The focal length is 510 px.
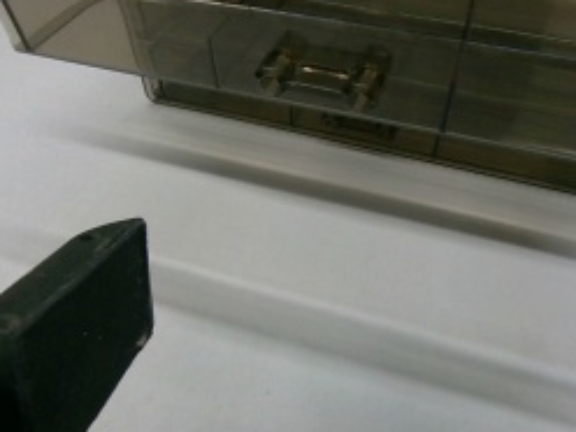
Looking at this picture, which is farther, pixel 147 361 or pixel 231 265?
pixel 231 265

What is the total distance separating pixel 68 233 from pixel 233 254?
69mm

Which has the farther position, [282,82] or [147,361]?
[147,361]

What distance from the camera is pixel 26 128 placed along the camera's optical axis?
26.3 cm

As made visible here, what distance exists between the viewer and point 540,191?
222mm

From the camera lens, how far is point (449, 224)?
21.1cm

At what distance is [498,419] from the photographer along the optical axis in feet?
0.510

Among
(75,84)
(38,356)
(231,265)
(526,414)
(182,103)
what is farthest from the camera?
(75,84)

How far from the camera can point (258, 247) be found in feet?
0.672

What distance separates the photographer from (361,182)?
0.229 meters

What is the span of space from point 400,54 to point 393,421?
0.361 ft

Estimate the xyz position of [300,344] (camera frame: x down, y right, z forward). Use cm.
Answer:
(4.4, 0.5, 17.5)

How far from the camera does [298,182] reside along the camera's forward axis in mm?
230

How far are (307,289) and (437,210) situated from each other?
69 mm

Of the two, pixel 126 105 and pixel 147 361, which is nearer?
pixel 147 361

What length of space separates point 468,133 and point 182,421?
0.123 metres

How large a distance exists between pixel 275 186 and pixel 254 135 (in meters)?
0.038

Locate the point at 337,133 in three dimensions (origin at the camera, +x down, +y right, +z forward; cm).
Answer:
(-4.0, 2.4, 24.2)

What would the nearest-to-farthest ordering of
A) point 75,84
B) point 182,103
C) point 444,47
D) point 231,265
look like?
point 444,47
point 231,265
point 182,103
point 75,84

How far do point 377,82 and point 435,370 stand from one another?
9.7 cm

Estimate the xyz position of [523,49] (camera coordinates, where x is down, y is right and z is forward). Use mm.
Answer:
(-42, 59, 121)

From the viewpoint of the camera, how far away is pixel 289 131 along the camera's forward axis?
253 millimetres

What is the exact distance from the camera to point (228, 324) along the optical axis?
0.597 feet
